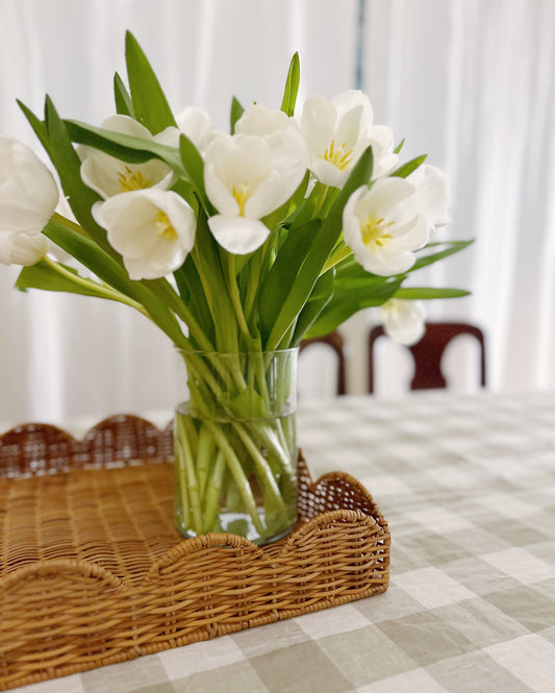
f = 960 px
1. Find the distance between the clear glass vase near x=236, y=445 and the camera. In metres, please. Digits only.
0.838
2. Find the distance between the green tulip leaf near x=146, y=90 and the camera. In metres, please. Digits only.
0.776
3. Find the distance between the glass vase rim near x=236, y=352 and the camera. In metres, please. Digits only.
0.811
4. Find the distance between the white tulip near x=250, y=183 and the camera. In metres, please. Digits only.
0.712
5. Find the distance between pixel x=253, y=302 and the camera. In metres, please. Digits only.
0.825
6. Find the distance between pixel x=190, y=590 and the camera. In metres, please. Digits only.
0.734
